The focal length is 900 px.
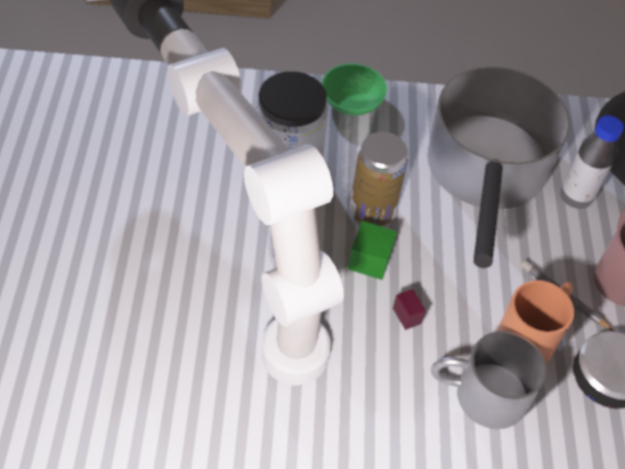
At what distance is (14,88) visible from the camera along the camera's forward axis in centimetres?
125.3

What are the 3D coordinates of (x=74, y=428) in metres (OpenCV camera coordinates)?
(-0.255, 0.208, 0.974)

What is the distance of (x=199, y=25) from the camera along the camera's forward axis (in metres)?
2.666

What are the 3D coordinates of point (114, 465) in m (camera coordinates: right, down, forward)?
(-0.208, 0.242, 0.954)

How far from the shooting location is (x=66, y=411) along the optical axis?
98.4 cm

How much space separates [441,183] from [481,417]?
336 mm

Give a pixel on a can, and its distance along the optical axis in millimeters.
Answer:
(613,370), 1019 millimeters

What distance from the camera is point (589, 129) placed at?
1279mm

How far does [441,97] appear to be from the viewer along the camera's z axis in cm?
117.7

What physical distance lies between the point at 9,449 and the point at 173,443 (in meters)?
0.172

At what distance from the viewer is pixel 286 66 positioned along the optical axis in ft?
8.499

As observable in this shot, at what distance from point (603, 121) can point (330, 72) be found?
38.2 centimetres

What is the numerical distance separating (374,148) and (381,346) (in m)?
0.232

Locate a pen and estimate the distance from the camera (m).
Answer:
[575,300], 1.098 m

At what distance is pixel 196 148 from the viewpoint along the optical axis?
121.1 cm

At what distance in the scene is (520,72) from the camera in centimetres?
120.1
